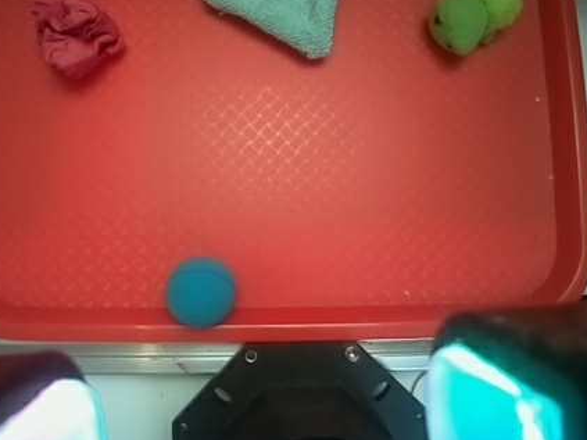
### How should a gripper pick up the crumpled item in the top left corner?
Close the fingers gently around its raised folds and lift, since it looks soft and light.

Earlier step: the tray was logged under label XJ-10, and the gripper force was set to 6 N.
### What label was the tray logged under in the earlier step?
The tray was logged under label XJ-10.

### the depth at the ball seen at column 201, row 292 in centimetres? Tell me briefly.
The depth is 25.0 cm.

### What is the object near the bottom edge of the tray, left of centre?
It is a blue ball.

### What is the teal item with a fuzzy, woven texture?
It looks like a piece of cloth, such as a towel.

